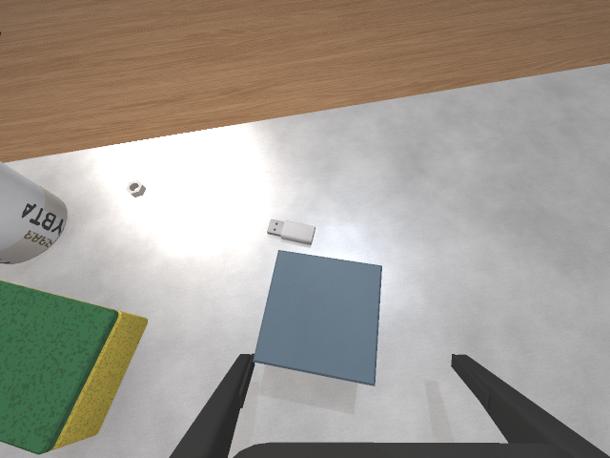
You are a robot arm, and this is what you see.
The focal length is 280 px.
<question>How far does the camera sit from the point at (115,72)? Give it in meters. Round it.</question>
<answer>1.27 meters</answer>
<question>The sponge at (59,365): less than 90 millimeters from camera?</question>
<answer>No</answer>
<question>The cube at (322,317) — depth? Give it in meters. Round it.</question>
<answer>0.14 meters</answer>
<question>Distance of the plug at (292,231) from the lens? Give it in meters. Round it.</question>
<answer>0.22 meters</answer>
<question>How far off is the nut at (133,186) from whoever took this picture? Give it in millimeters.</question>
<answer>249 millimeters</answer>
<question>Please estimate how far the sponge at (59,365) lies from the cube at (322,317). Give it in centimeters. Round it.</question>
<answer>15 centimeters</answer>
